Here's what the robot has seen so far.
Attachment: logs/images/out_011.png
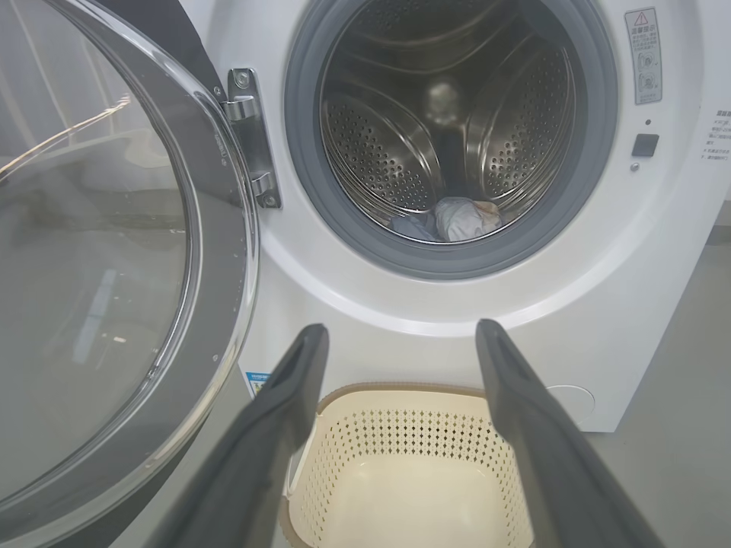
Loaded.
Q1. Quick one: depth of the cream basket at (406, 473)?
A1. That's 534 mm.

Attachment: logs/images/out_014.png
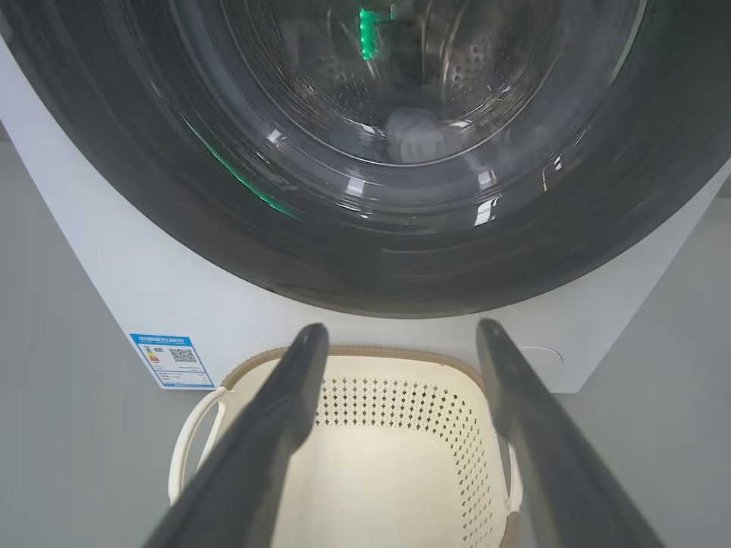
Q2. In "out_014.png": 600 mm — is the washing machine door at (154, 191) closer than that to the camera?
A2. yep

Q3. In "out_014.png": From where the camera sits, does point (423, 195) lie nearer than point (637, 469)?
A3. yep

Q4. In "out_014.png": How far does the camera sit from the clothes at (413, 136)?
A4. 302 mm or so.

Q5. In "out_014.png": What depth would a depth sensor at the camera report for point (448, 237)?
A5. Roughly 303 mm.

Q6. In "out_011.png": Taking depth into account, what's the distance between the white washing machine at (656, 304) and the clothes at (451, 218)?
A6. ~281 mm

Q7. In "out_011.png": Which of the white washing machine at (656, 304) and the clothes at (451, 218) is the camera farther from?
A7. The clothes, I'd say.

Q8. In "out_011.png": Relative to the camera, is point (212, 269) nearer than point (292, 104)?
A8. yep

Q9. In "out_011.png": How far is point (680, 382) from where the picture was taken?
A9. I'd estimate 601 mm.

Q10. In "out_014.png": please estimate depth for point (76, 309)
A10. Its depth is about 640 mm.

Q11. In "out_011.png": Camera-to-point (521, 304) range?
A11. Around 439 mm.

